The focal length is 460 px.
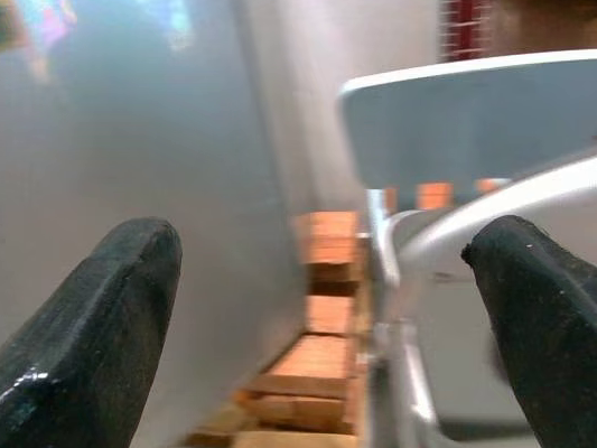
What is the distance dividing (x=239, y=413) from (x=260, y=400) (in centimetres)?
12.3

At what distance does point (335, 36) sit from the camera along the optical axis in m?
0.874

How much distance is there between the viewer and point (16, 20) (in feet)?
1.210

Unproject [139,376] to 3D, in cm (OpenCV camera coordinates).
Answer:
(-2.7, 2.6, 7.6)

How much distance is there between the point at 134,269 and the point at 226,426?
904mm

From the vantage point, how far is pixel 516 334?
3.32 inches

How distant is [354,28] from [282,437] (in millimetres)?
757

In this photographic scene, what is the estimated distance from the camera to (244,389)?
80.5 cm

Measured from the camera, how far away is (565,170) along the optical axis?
0.189m

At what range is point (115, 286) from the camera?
0.228 ft

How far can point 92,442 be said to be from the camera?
0.064 metres

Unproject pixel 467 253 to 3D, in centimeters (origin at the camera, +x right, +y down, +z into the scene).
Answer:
(3.9, 0.7, 10.5)

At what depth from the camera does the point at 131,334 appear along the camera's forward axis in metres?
0.073

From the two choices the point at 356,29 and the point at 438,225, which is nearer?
the point at 438,225

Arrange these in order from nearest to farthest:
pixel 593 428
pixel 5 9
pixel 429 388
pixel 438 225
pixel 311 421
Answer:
pixel 593 428 → pixel 438 225 → pixel 5 9 → pixel 429 388 → pixel 311 421

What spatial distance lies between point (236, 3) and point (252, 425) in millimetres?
711

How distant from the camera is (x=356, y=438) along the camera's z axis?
0.777m

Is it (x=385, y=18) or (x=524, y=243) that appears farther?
(x=385, y=18)

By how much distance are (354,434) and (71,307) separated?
842mm

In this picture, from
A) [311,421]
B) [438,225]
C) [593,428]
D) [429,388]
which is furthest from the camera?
[311,421]

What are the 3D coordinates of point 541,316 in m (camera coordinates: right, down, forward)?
(0.041, 0.015, 0.077)

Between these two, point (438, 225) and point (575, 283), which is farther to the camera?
point (438, 225)

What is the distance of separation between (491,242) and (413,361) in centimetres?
38.6
